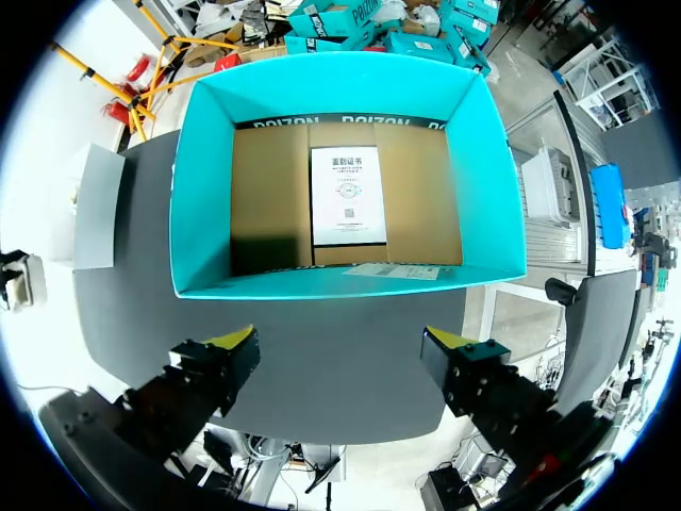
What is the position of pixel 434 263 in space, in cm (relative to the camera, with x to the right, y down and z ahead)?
(15.0, 1.6, 34.2)

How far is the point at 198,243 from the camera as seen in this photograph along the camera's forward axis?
24.3 cm

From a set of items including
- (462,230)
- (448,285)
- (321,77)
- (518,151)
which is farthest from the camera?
(518,151)

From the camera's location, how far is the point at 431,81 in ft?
0.746

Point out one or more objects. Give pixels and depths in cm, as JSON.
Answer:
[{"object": "teal box", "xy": [203, 181], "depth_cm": 25.3}]

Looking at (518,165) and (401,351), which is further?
(518,165)

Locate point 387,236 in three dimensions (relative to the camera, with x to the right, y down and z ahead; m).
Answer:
(0.071, -0.027, 0.344)

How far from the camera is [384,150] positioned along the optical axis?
34.2 centimetres

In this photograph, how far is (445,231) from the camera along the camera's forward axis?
343 mm

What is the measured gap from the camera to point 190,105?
0.629 ft

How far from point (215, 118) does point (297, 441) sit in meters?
0.632

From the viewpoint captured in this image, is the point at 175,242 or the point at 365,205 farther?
the point at 365,205

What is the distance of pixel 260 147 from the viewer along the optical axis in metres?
0.341

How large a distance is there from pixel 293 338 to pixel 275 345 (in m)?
0.037

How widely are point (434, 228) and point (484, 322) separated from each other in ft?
3.782

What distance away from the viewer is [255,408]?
0.351 meters

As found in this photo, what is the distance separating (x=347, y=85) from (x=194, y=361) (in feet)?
1.118

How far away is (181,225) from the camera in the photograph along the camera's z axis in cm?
20.7
